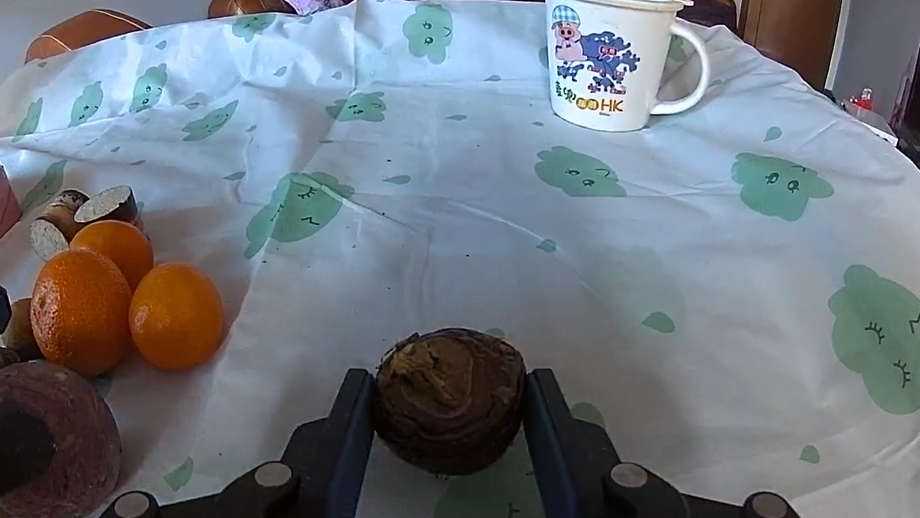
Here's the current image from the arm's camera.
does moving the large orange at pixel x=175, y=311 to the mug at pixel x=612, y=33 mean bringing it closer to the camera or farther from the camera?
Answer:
farther
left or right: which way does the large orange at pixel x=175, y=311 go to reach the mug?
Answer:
right
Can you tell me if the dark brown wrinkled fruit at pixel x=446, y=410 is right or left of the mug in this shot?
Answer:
left
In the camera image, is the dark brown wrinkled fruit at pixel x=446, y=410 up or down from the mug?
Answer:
down
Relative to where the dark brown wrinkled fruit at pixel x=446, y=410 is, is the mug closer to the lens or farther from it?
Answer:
farther
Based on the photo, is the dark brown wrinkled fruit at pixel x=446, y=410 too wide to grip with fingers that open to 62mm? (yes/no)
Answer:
No
